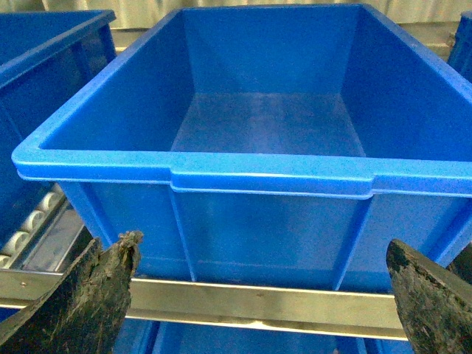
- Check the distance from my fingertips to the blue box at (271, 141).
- 40.9 centimetres
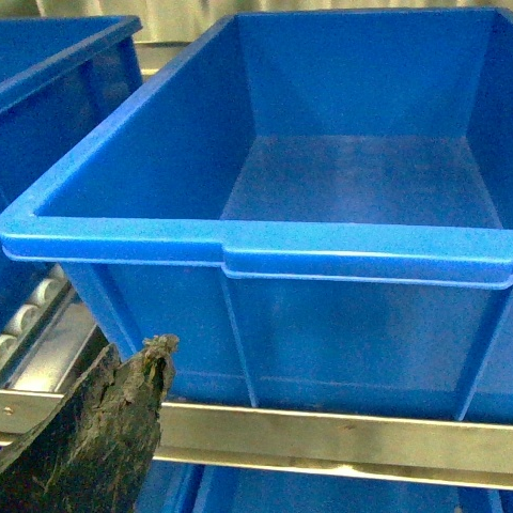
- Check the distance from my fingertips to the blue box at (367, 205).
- 41.8 centimetres
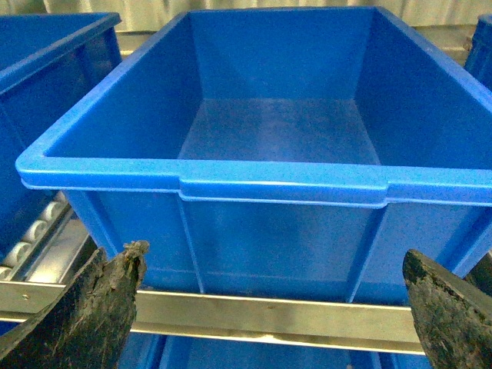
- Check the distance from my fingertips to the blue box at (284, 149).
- 41.6 centimetres
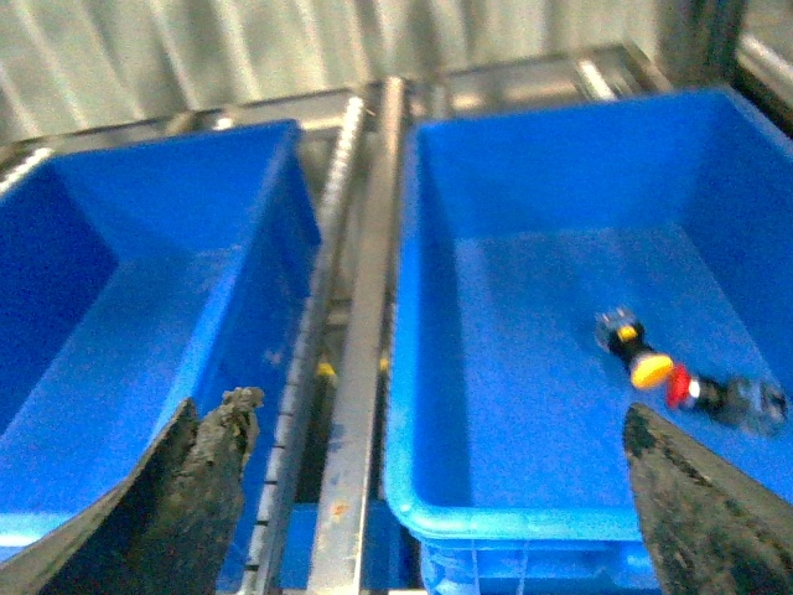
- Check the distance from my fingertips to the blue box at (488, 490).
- 34.3 centimetres
